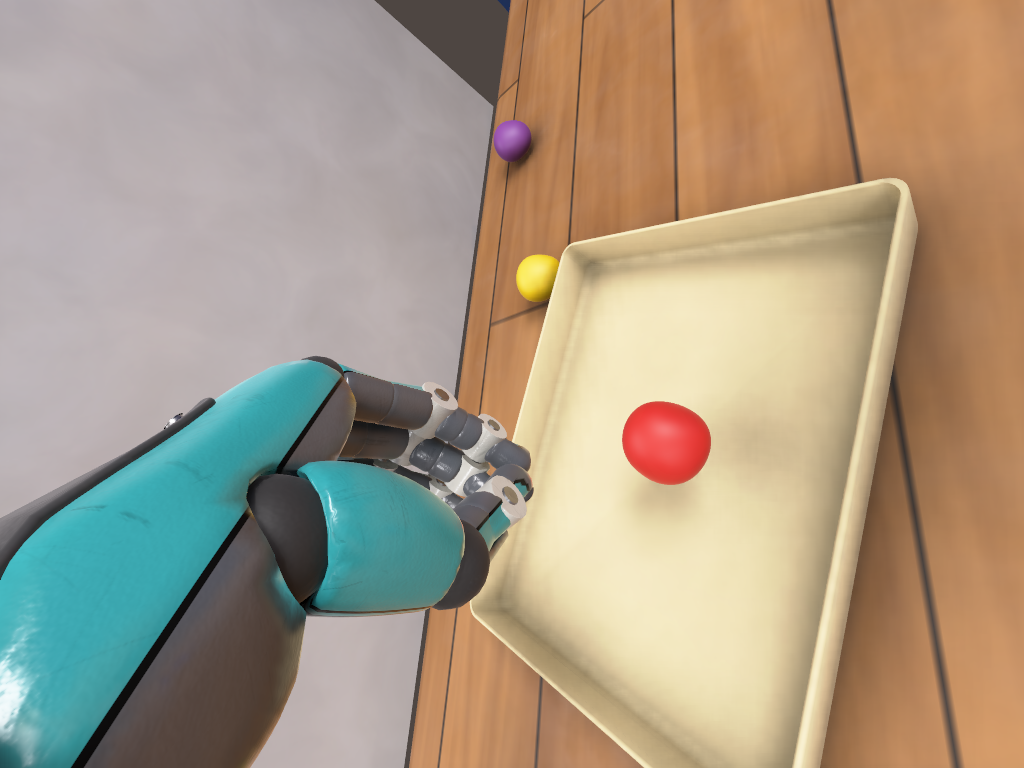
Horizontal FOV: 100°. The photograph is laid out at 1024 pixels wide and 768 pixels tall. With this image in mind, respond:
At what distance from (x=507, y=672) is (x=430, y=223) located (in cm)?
203.4

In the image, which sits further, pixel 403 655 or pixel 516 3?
pixel 403 655

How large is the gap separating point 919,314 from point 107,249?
173.8 cm

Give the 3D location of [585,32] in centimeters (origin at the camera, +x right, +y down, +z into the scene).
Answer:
(7.7, -37.0, 45.5)

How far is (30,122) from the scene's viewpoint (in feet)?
3.836

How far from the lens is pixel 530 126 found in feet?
1.594

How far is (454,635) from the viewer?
1.181 ft

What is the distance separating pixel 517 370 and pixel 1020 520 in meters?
0.301

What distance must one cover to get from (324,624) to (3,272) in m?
1.339

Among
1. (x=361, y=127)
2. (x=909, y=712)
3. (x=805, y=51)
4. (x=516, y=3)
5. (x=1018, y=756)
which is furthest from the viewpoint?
(x=361, y=127)

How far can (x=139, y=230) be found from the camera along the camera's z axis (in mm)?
1296

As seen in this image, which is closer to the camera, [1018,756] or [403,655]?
[1018,756]

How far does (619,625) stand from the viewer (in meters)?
0.255

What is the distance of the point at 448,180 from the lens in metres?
2.175

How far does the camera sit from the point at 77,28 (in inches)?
49.85

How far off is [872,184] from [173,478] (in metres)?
0.262

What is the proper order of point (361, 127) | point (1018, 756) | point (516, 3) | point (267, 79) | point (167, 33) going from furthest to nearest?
point (361, 127), point (267, 79), point (167, 33), point (516, 3), point (1018, 756)

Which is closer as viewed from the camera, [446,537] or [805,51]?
[446,537]

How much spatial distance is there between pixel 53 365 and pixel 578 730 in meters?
1.537

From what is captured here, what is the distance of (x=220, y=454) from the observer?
52 millimetres

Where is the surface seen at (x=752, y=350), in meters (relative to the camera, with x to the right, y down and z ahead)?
(0.134, -0.019, 0.241)

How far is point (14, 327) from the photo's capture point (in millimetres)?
1094

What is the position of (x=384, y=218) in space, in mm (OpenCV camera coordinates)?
(-556, -722, 1886)
